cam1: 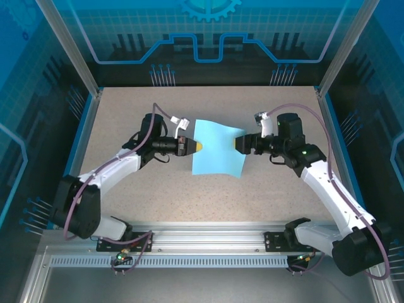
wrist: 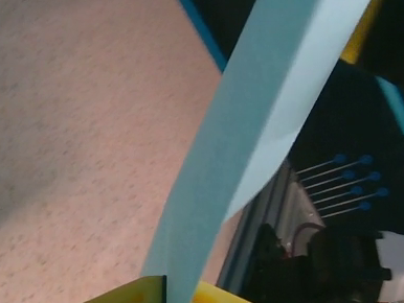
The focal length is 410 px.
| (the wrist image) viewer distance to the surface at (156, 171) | 441 millimeters |
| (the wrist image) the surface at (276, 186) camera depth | 705 millimeters |
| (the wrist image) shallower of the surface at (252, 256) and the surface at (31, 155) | The surface at (31, 155) |
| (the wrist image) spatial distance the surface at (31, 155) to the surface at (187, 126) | 248 millimeters |
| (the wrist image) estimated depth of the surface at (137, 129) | 438 millimeters |
